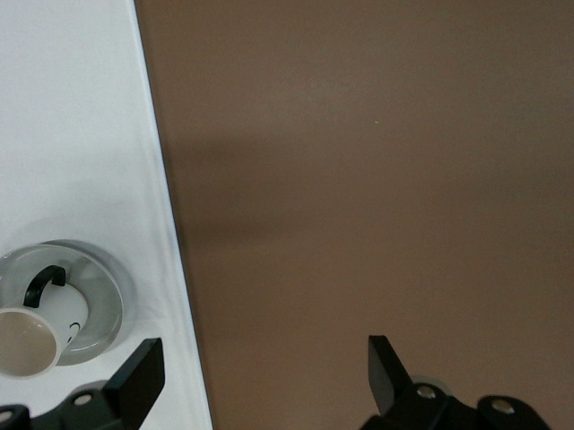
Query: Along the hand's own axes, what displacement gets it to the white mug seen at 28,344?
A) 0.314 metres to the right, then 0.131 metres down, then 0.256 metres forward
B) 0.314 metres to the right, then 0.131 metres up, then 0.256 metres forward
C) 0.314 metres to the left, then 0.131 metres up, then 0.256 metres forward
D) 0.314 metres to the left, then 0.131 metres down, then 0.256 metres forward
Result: D)
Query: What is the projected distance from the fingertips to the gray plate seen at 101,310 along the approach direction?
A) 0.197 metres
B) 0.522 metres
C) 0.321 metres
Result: C)
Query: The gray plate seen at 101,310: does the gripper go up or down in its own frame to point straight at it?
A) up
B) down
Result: B)
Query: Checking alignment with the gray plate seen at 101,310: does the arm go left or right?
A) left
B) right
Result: A)
